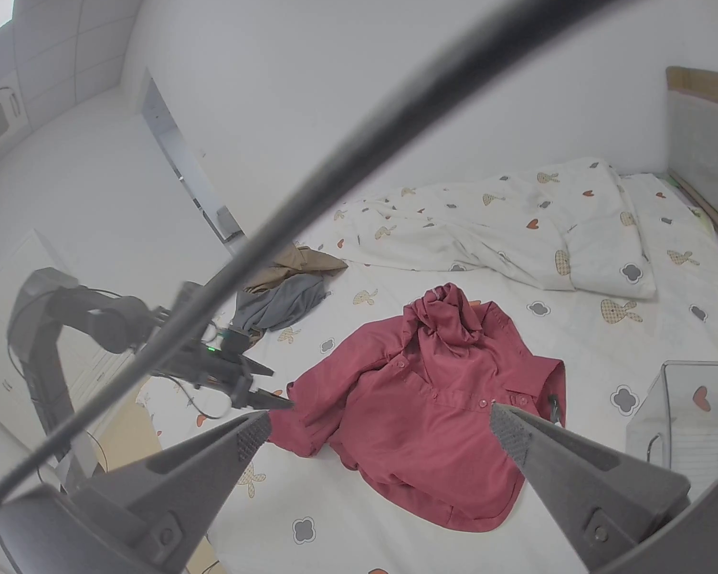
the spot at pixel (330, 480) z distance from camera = 13.7 in.
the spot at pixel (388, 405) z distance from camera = 14.6 in.
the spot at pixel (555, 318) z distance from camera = 15.0 in.
